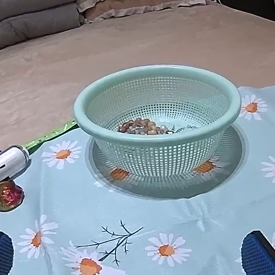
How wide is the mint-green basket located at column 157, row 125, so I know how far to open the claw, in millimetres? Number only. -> 173
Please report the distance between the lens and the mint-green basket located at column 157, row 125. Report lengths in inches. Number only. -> 17.0
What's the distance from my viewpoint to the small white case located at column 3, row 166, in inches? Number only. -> 15.0
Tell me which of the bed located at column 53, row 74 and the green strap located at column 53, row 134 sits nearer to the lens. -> green strap
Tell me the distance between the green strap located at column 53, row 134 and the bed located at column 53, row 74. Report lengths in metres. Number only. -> 0.327
